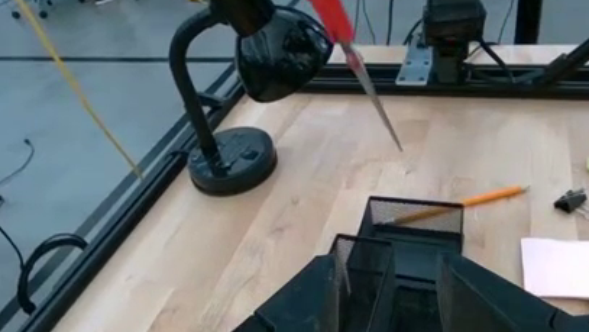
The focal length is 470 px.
[request] Side offset from my fingertips to the organizer at (401, 305)?
[reply] right: 2 inches
[request] To center the gripper's aim on the organizer at (401, 305), which vertical direction in the camera picture?
[reply] down
[request] How far to go forward till I'm level with the organizer at (401, 305)?
[reply] approx. 11 inches
